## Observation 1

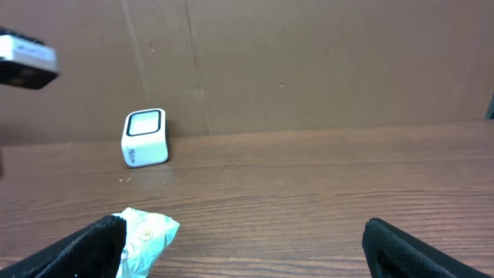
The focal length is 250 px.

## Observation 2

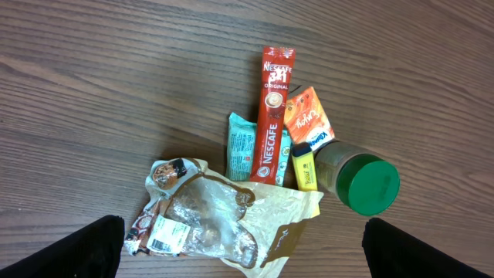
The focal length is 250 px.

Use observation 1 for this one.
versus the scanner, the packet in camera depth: closer
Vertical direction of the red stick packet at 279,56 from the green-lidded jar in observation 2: up
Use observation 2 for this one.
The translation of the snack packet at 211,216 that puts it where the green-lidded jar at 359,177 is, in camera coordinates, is 16 cm right, 5 cm up and 3 cm back.
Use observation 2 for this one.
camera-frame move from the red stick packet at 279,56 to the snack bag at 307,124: 4 cm right, 7 cm down and 5 cm forward
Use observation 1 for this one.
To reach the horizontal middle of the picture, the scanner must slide right.
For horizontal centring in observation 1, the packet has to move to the right.
